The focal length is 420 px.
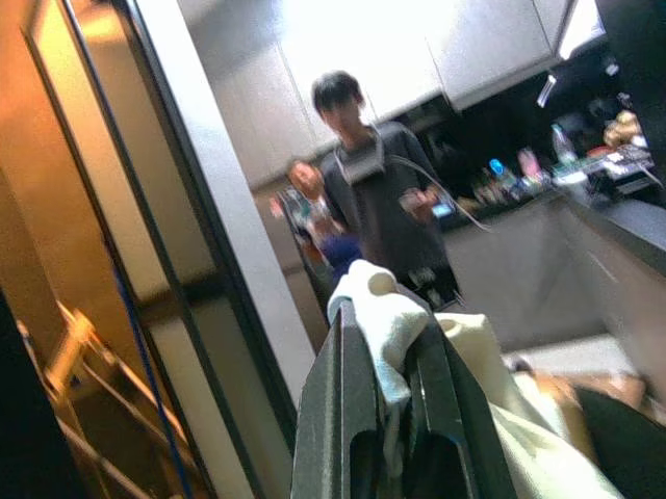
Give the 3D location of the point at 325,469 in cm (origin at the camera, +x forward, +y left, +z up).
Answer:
(6.4, 0.1, -3.4)

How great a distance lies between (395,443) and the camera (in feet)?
0.231

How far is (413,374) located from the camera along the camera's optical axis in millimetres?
76

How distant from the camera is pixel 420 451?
0.068 meters

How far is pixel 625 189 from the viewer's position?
0.946 meters

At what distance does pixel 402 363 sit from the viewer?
0.079 metres

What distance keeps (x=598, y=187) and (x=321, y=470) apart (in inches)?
45.04

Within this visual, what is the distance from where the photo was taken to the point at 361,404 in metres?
0.071

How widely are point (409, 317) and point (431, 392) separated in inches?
0.63

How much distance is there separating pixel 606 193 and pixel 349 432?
113.1 centimetres

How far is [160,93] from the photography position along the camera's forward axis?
1.222m

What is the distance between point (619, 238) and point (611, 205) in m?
0.111

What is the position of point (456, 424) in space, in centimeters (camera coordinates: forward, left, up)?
(6.9, -2.0, -2.9)

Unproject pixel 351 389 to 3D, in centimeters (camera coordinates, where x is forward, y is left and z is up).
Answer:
(7.4, -0.3, -2.5)

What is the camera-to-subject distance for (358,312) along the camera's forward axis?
3.56 inches

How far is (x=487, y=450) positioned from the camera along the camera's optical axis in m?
0.067
